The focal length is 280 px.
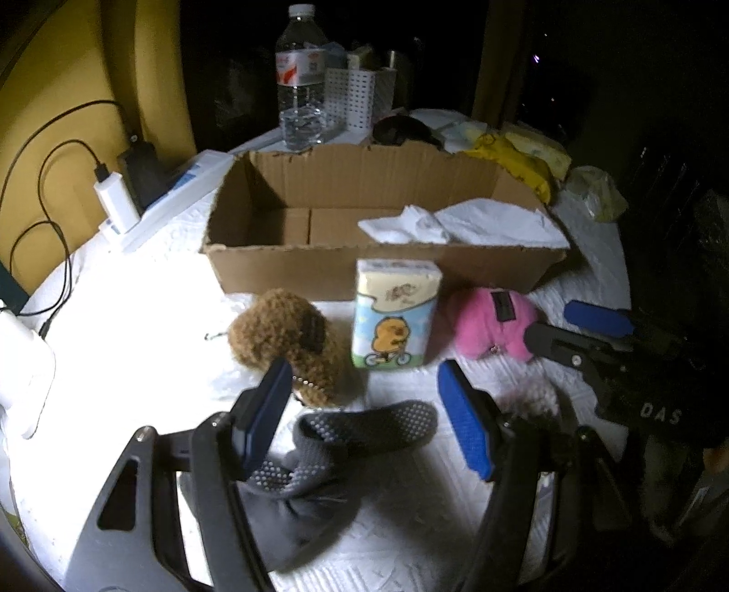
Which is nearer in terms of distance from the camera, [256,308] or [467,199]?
[256,308]

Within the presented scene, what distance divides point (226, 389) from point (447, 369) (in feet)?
0.397

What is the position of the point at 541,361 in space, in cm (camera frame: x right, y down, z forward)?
(14.5, 5.5, 18.9)

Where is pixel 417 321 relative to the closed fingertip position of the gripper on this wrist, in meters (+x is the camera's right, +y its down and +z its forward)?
(0.031, -0.019, 0.025)

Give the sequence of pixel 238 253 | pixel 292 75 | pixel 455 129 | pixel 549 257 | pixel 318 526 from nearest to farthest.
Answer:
pixel 318 526 < pixel 238 253 < pixel 549 257 < pixel 292 75 < pixel 455 129

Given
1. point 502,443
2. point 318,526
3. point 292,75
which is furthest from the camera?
point 292,75

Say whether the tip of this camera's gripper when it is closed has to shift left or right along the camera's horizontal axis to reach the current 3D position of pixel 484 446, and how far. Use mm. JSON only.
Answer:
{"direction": "right", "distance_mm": 36}

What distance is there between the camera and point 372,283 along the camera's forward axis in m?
0.143

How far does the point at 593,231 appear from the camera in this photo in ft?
1.057

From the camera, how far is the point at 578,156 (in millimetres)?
1381

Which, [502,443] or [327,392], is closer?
[502,443]

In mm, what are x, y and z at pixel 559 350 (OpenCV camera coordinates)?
(104, 30, 118)

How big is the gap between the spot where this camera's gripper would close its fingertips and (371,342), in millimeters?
29

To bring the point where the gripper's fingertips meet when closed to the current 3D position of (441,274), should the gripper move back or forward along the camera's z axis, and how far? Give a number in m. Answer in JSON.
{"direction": "forward", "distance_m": 0.019}

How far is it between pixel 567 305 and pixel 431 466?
151 millimetres

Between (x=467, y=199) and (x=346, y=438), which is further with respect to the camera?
(x=467, y=199)

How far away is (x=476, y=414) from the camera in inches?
3.07

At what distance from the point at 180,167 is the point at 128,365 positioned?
0.873ft

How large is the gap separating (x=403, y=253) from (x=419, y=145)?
140 mm

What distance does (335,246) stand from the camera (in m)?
0.149

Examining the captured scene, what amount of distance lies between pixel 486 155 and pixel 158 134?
16.63 inches

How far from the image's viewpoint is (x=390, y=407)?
160mm

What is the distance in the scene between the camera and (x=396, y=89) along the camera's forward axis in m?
0.437

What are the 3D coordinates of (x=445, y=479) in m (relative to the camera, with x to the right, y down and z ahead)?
(0.050, 0.112, 0.135)

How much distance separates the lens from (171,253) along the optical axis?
22.4 cm

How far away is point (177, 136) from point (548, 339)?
426mm

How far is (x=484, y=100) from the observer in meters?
0.630
